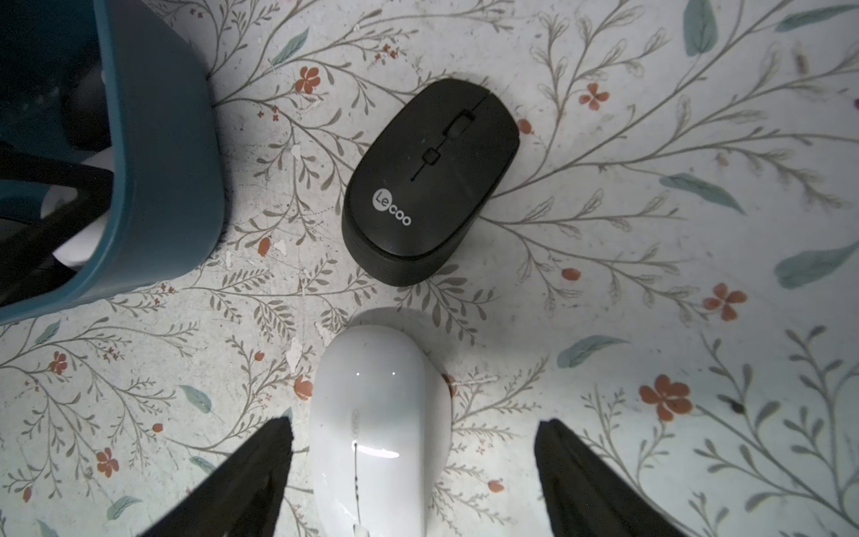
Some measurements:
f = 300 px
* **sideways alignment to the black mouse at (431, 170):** right 0.005 m
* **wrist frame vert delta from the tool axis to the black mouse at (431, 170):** up 0.063 m
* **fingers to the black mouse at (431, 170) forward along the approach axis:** 0.070 m
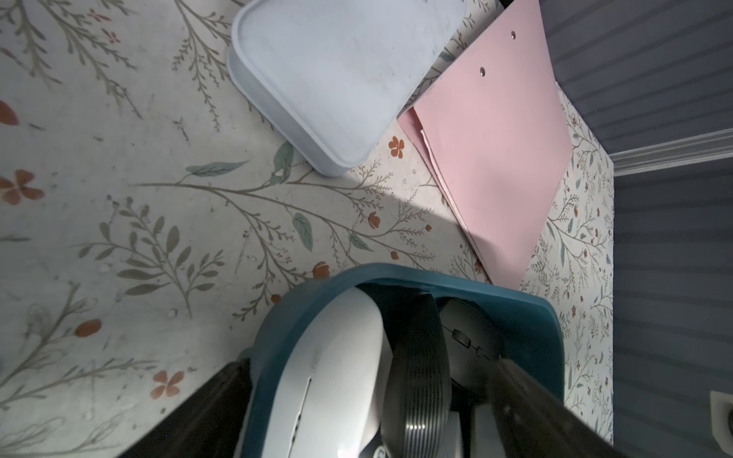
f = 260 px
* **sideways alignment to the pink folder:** right 0.117 m
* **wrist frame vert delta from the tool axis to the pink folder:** up 0.059 m
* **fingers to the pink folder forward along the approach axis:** 0.204 m
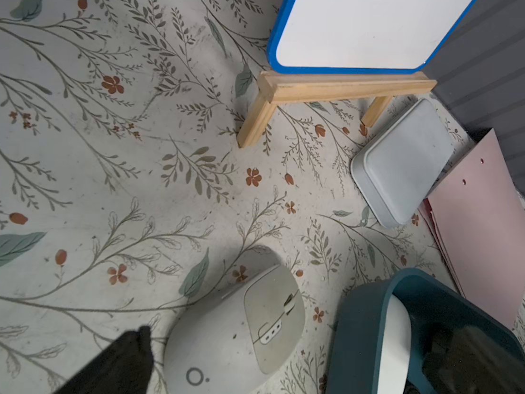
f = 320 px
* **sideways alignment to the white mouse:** left 0.038 m
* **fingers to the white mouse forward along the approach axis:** 0.072 m
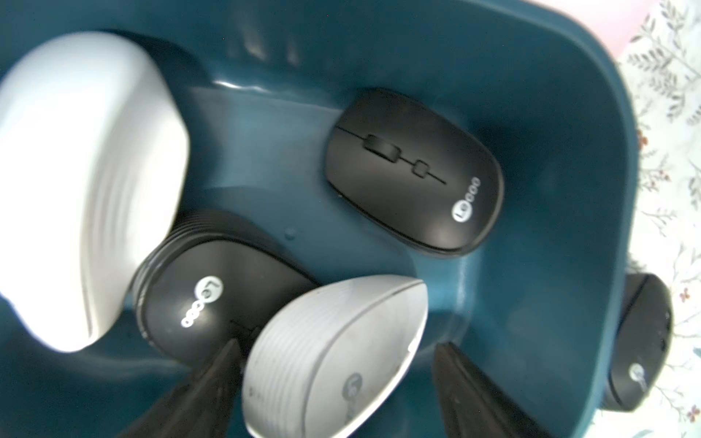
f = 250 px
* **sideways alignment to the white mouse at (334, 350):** left 0.002 m
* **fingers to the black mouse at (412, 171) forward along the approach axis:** 0.043 m
